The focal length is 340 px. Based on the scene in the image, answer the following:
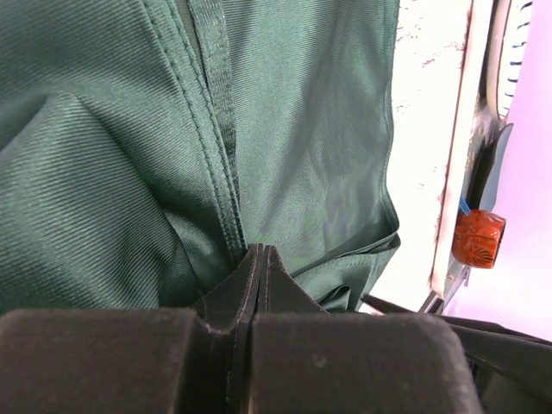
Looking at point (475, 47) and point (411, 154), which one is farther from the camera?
point (475, 47)

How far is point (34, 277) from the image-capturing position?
7.8 centimetres

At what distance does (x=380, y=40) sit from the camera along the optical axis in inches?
8.08

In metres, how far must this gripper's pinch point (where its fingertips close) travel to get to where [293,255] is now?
0.039

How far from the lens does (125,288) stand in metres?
0.099

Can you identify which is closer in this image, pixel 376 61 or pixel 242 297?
pixel 242 297

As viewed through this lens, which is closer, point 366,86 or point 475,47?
point 366,86

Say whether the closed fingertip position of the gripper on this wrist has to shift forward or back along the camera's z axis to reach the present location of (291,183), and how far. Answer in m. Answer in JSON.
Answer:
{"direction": "forward", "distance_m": 0.020}

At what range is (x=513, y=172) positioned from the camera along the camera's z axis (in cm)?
62.5

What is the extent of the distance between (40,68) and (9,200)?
0.103 feet

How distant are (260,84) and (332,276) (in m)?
0.131

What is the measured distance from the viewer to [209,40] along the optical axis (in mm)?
106

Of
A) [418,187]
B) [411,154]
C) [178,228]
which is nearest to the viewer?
[178,228]

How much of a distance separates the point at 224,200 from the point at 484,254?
0.446 m

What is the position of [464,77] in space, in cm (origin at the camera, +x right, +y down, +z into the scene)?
(20.7, -14.9, 37.1)

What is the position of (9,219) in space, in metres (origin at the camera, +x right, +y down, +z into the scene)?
(-0.059, 0.002, 0.073)

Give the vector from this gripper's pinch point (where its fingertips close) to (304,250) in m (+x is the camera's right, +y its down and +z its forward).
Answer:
(0.021, 0.004, 0.043)

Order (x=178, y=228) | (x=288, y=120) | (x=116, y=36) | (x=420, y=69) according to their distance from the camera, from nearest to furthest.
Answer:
(x=116, y=36) → (x=178, y=228) → (x=288, y=120) → (x=420, y=69)

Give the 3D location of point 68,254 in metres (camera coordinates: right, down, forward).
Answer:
(-0.052, 0.011, 0.083)

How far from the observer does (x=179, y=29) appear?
0.312 ft

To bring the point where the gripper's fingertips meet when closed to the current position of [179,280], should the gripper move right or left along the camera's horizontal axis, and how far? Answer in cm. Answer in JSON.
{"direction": "left", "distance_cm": 2.9}

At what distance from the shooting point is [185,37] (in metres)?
0.097

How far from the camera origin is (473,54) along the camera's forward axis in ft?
1.183

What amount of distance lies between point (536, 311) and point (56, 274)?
2.712 ft

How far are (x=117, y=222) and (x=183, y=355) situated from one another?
0.070 meters

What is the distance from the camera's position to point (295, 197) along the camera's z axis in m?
0.174

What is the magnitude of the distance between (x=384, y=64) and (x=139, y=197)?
18.2cm
